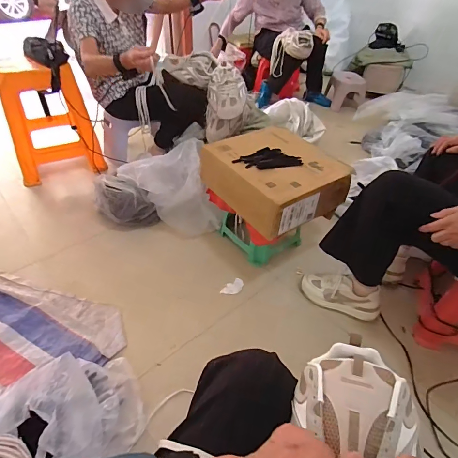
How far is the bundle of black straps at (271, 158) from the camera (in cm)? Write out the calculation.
Edge pixels: (233, 163), (299, 157)
Physical size ≈ 21.1 cm
Size in pixels = √((299 - 233)² + (163 - 157)²) = 66 px
Focal length ≈ 330 px
Distance = focal length · physical size / size in pixels = 330 · 21.1 / 66 = 105.5 cm
